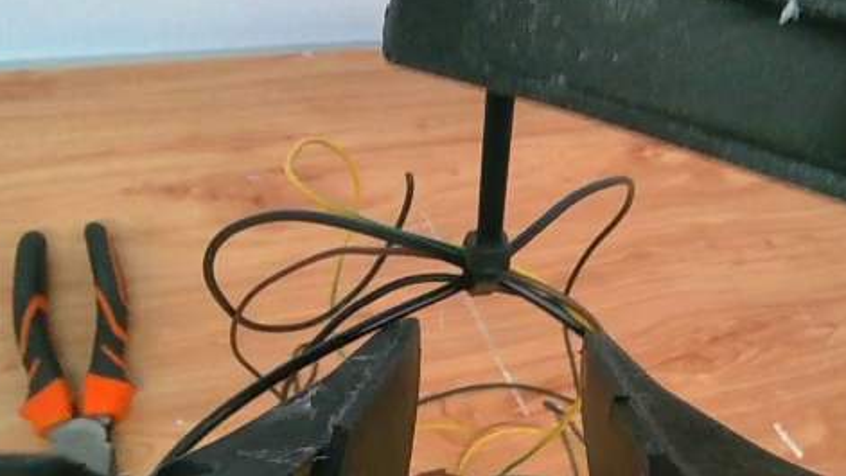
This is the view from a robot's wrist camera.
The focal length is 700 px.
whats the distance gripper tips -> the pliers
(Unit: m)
0.32 metres

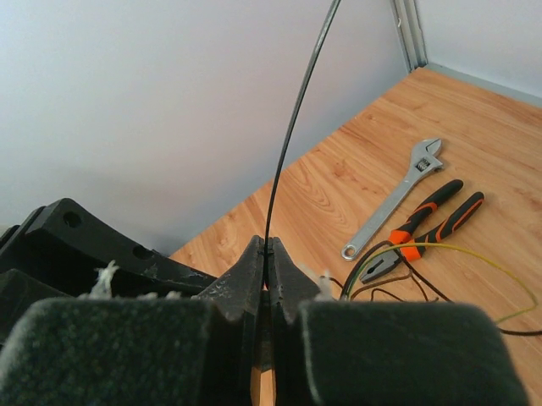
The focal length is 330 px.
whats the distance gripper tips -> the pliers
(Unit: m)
0.35 metres

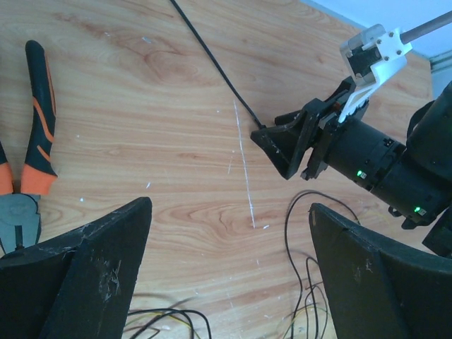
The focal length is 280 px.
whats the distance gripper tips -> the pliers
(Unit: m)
0.19 metres

